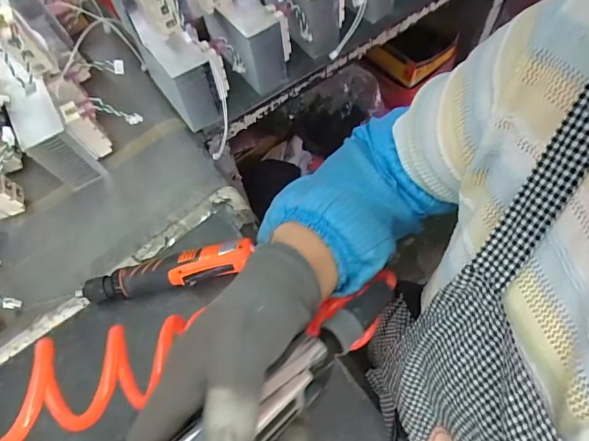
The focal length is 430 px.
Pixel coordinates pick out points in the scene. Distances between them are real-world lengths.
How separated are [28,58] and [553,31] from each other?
0.635 m

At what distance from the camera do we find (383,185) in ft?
1.218

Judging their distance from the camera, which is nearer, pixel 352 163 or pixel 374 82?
pixel 352 163

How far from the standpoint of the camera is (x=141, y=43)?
680 millimetres

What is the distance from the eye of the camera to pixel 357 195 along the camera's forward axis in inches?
13.66

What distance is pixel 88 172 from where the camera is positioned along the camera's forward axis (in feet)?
2.279

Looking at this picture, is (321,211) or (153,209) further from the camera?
(153,209)

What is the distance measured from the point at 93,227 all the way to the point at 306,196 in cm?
47.5

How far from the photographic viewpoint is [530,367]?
230 mm

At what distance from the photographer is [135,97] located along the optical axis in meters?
0.859

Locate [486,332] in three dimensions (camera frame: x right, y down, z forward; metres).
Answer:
(0.112, 0.065, 0.248)

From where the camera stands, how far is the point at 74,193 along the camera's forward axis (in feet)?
2.339

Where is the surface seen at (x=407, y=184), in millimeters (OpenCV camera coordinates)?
(99, -32, 370)

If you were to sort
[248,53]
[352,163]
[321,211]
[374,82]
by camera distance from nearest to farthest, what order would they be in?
1. [321,211]
2. [352,163]
3. [248,53]
4. [374,82]

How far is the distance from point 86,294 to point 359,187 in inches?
16.97

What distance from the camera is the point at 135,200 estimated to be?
672 millimetres

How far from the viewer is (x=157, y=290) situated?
61.0 cm

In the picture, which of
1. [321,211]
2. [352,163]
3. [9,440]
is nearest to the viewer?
[9,440]

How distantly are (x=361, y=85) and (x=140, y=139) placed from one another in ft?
2.021

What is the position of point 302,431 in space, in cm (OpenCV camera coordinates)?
(0.5, 12.9, 26.7)

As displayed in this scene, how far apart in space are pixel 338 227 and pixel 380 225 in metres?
0.042

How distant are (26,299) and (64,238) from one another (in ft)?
0.331

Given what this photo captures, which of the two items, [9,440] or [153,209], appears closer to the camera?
[9,440]
